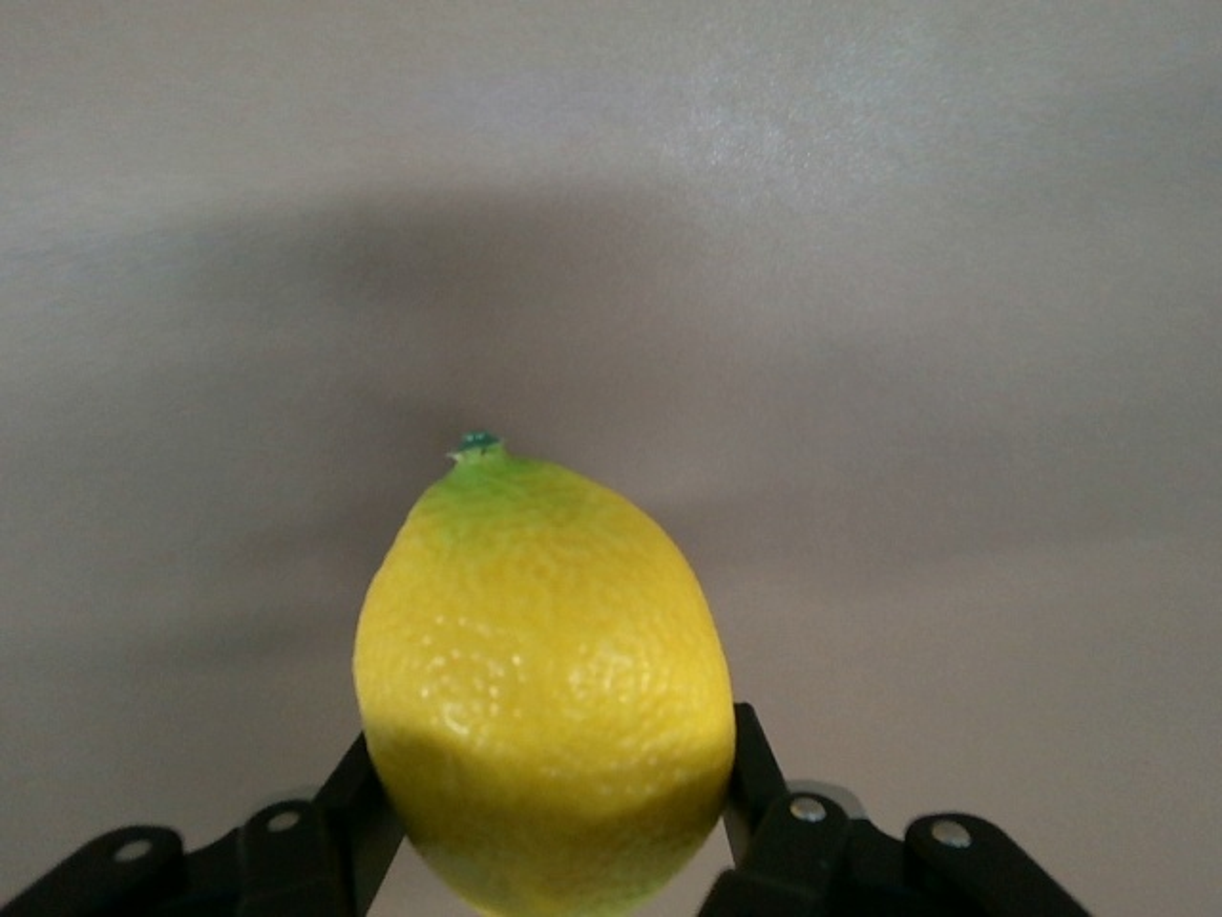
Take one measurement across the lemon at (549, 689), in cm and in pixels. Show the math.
Actual size ≈ 7.3 cm
Edge pixels: (445, 881), (646, 514)
Apparent size = √((646 − 445)² + (881 − 514)²) = 418 px
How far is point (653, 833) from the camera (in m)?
0.119
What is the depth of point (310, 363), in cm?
23.8
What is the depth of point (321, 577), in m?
0.264
